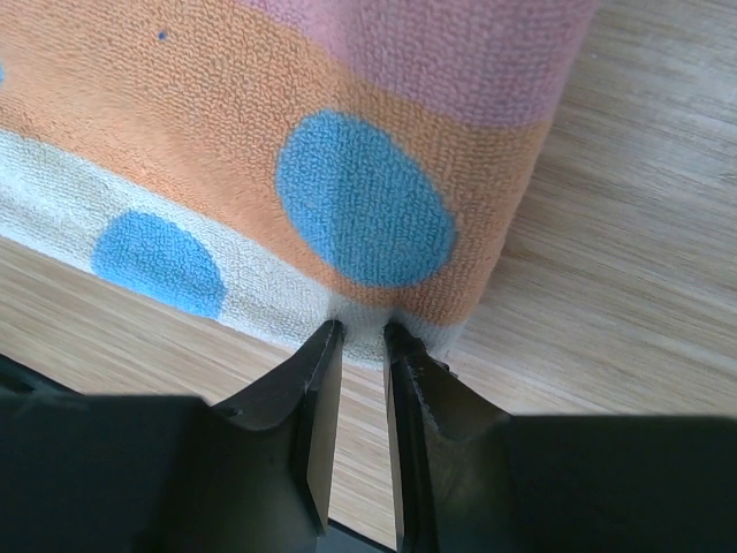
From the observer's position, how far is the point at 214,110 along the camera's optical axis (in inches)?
4.42

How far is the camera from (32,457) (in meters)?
0.03

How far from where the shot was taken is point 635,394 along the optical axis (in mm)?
134

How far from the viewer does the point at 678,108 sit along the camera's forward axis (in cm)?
9.0

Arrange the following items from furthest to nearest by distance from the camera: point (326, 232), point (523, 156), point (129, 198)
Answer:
point (129, 198), point (326, 232), point (523, 156)

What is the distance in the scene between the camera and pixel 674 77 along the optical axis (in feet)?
0.29

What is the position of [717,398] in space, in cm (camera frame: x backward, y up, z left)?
(-12.5, -3.4, -9.7)

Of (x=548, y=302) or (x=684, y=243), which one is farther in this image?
(x=548, y=302)

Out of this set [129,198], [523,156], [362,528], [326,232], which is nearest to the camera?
[523,156]

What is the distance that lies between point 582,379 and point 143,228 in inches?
5.79

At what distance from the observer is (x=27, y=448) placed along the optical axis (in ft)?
0.11

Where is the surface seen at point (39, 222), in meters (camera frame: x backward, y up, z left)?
(-0.159, 0.019, 0.118)

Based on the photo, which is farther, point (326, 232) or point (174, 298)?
point (174, 298)

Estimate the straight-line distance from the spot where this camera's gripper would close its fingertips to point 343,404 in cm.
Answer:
5.5

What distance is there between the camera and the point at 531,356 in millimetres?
140

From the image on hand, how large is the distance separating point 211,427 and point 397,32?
0.08m

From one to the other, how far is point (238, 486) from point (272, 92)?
88mm

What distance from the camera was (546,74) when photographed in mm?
88

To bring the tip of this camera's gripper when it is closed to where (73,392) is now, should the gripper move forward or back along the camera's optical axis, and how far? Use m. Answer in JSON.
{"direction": "forward", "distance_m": 0.141}

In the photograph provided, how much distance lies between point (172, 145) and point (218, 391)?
137 mm

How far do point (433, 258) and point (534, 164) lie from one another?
33mm

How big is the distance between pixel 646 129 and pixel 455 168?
4.1cm

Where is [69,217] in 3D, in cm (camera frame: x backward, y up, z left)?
(-15.4, 2.0, 10.3)

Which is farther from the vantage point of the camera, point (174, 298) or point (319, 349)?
point (174, 298)

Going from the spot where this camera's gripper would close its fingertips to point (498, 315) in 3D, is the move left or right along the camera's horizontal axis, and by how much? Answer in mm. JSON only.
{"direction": "right", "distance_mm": 41}

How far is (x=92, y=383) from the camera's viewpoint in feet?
0.89

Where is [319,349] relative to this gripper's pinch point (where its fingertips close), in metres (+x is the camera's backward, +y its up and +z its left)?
(0.036, -0.001, 0.010)
